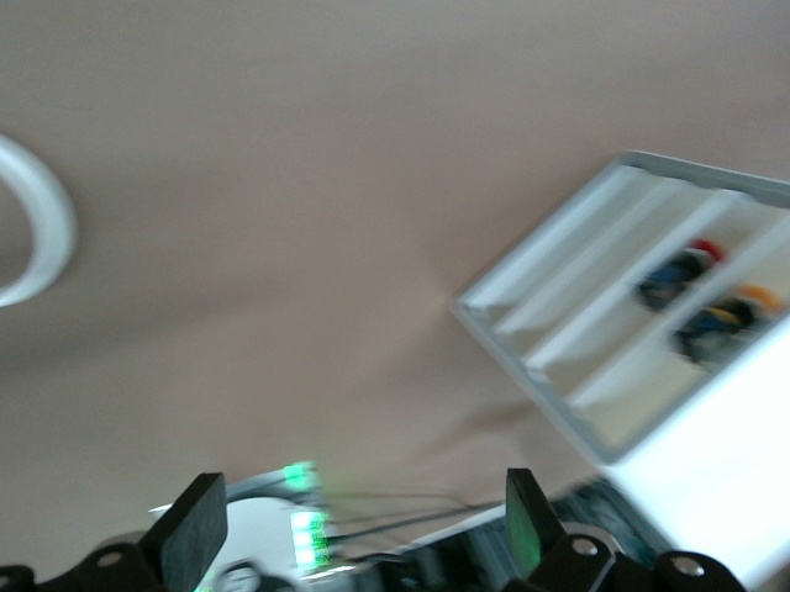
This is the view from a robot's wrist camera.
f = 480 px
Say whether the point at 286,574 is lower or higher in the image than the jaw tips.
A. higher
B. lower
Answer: B.
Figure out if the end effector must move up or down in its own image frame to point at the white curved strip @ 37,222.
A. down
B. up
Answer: B.
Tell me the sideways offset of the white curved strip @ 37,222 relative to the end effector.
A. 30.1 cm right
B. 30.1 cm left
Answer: B.
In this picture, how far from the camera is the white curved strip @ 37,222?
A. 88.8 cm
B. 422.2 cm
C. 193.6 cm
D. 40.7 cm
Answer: D.
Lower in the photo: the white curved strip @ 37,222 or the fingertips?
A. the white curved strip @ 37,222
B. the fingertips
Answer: B.
